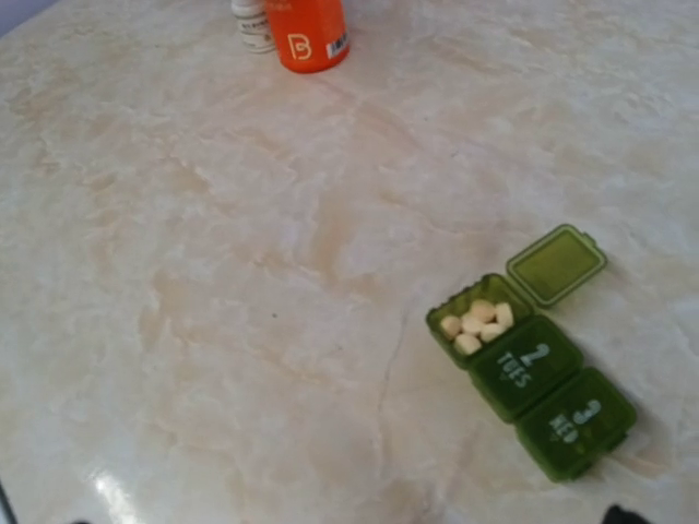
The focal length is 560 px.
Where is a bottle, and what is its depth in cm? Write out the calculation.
Position in the image: (309, 32)
Opposite edges: (274, 39), (345, 26)
Apparent span = sqrt((345 - 274)^2 + (39 - 26)^2) = 72 px
Actual span: about 5.0 cm
Depth = focal length * actual span / apparent span = 560 * 5.0 / 72 = 38.9 cm
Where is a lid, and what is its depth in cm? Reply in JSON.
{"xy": [552, 268], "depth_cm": 23.6}
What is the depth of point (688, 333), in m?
0.224
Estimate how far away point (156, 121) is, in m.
0.390
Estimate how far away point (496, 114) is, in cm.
32.8
